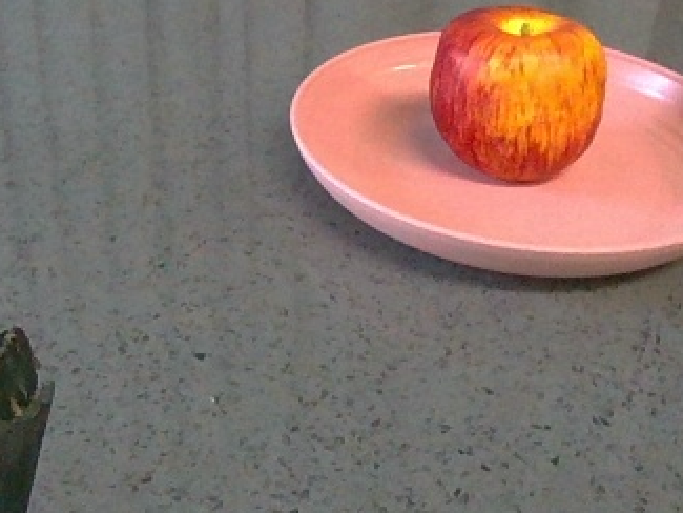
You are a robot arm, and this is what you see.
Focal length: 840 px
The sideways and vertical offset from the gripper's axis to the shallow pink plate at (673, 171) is 15.1cm to the right and 11.1cm down.
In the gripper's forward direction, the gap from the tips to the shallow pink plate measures 22.8cm.
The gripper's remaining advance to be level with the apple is 21.5cm.
